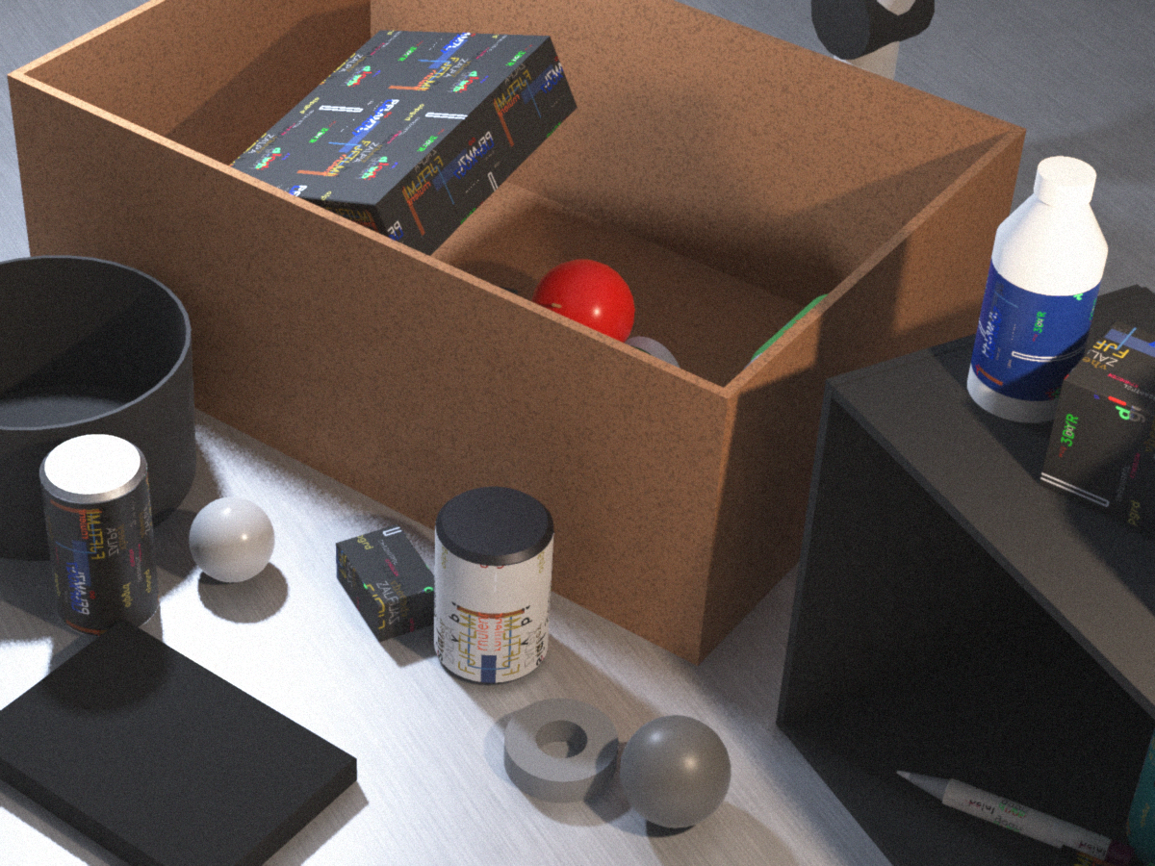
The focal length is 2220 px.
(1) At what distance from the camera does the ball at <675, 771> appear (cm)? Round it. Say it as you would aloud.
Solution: One hundred twenty-nine centimetres.
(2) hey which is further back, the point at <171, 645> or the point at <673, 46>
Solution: The point at <673, 46>.
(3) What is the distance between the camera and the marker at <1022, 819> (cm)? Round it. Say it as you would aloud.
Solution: One hundred thirty-three centimetres.
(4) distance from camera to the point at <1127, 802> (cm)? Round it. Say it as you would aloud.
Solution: One hundred thirty-six centimetres.
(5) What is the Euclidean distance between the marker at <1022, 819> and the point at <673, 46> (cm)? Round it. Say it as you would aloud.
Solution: Sixty-eight centimetres.
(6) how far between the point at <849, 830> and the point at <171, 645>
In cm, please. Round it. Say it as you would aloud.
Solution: Forty-five centimetres.
